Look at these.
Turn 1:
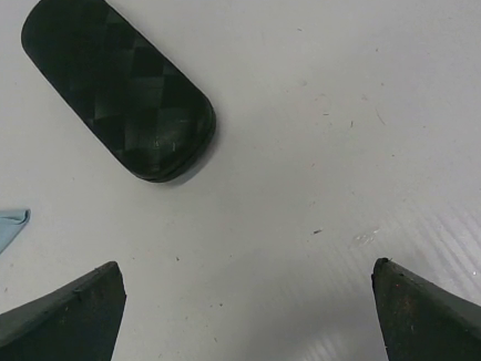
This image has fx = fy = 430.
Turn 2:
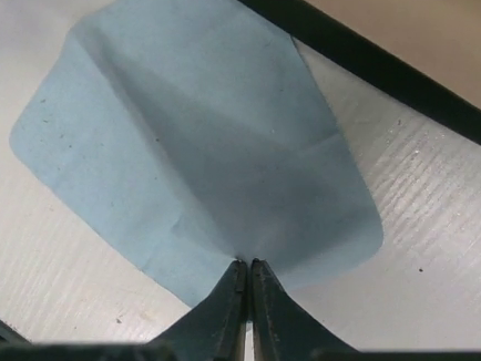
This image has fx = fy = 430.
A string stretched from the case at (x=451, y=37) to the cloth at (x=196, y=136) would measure 99 millimeters.
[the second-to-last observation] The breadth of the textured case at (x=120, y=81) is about 59 millimeters.
